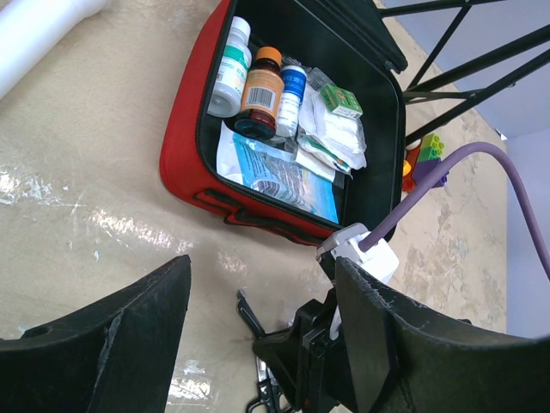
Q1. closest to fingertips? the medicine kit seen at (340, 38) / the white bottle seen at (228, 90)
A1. the white bottle

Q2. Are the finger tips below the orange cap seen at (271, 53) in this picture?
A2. yes

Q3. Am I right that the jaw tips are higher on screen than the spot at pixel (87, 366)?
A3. yes

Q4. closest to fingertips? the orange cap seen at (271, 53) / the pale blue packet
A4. the pale blue packet

